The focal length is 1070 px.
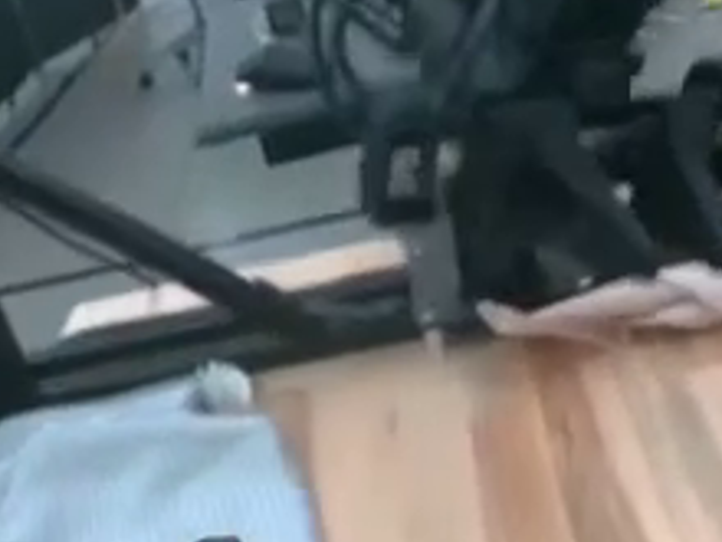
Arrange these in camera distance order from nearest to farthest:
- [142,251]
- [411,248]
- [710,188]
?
[710,188], [142,251], [411,248]

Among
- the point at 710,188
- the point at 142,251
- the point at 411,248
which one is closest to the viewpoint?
the point at 710,188

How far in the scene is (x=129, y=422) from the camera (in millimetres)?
668

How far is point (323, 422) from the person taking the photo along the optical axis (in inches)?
26.60

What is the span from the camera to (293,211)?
3.149 metres

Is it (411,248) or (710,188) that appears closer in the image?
(710,188)

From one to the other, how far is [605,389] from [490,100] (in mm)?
271

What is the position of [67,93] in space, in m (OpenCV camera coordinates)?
(-1.318, -0.784, 4.980)

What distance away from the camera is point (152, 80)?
15.830 feet

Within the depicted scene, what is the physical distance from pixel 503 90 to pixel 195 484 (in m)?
0.320

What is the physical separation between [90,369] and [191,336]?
3.03 inches

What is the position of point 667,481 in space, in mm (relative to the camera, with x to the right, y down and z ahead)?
(161, 110, 545)

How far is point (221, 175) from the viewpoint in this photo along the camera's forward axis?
359.7 centimetres

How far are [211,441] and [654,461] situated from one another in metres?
0.263

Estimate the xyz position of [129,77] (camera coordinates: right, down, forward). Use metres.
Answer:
(-1.031, -0.854, 4.956)

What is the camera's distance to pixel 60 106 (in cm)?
484.4

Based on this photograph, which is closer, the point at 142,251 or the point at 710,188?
the point at 710,188

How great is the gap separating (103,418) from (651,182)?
39.2 cm

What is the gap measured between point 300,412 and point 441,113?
0.316 meters

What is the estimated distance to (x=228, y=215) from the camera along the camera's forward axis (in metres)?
3.250

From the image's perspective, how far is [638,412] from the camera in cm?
60.3

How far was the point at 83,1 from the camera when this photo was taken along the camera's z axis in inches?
190.70
